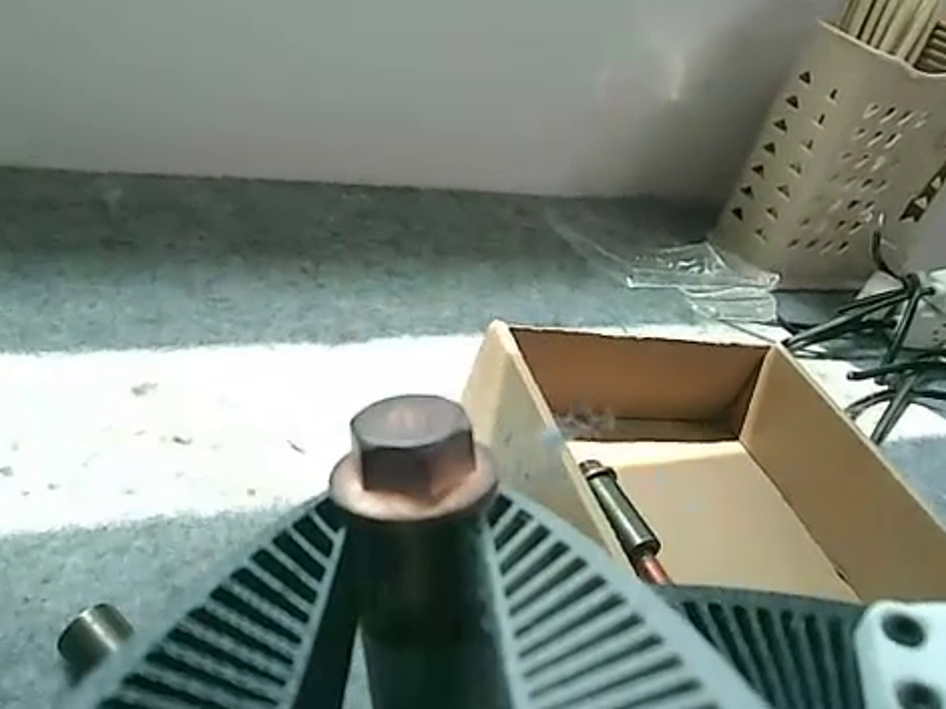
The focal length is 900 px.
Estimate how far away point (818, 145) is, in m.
0.626
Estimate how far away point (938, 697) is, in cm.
11.9
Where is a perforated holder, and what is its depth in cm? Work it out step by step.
Location: (868, 135)
Edges: (785, 283), (914, 70)
Span in pixels = sqrt((914 - 785)^2 + (283 - 70)^2) = 249 px
True span ≈ 16.7 cm
Distance = focal length * true span / span in pixels = 900 * 16.7 / 249 = 60.4 cm
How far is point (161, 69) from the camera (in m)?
0.535
